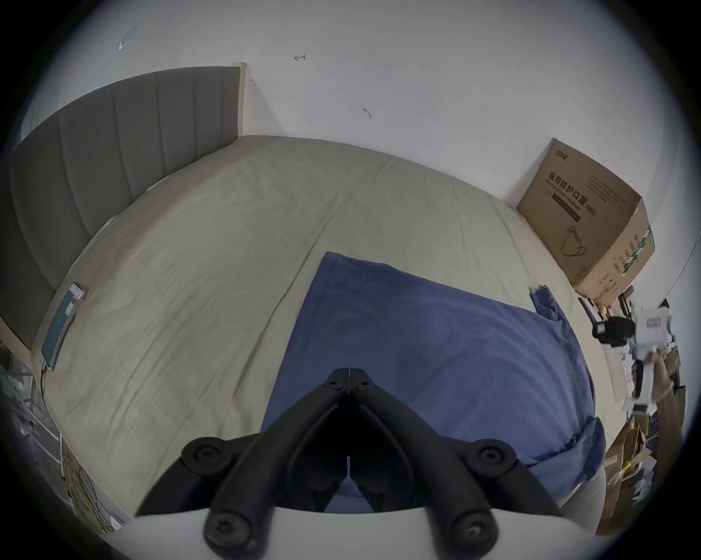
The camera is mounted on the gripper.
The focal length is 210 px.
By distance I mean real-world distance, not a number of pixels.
Q: What is the direct line distance between the spot at x=390, y=263 and the spot at x=315, y=181?
A: 0.298 meters
Q: How far is the spot at x=198, y=209 from me, looking through this camera?
A: 0.319 meters
Q: depth from camera for the spot at x=415, y=180
A: 0.618 meters
Q: Estimate the distance between the camera and the spot at x=458, y=357.
A: 0.226 meters
Q: delta depth the spot at x=323, y=141 vs the spot at x=315, y=181?
A: 0.299 meters
Q: The spot at x=390, y=263 is how far from the camera?
A: 0.316 meters
Q: If you stretched a string from the spot at x=415, y=180 straight to the spot at x=198, y=209, how long would it be?
A: 0.626 meters
Q: If I drew a straight line from the spot at x=173, y=302 to the spot at x=323, y=141, how long would it be?
A: 0.852 meters
